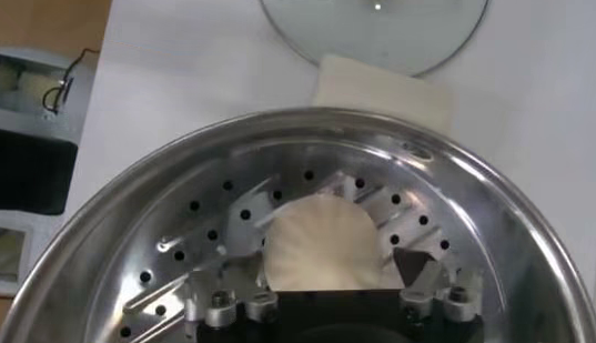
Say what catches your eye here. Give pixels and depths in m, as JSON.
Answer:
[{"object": "baozi", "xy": [320, 246], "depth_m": 0.245}]

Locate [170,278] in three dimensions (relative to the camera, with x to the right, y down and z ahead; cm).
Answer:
(-8.6, 7.2, 25.1)

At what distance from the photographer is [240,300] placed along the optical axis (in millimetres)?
149

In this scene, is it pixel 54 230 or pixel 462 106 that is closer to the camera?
pixel 462 106

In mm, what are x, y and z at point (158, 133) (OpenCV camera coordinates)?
(-147, -40, 395)

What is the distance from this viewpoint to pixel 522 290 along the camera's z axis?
0.692 ft

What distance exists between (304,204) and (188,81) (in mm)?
223

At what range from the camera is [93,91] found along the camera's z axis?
394 mm

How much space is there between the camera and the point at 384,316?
0.468 feet

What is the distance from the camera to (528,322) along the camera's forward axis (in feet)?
0.673

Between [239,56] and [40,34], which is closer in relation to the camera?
[239,56]

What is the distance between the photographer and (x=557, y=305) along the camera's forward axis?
0.196m

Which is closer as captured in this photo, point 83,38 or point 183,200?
point 183,200

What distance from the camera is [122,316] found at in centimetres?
23.4

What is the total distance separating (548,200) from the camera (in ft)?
1.384

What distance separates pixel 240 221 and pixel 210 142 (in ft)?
0.196

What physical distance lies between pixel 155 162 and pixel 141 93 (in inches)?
7.36

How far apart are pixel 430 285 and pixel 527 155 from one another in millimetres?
351
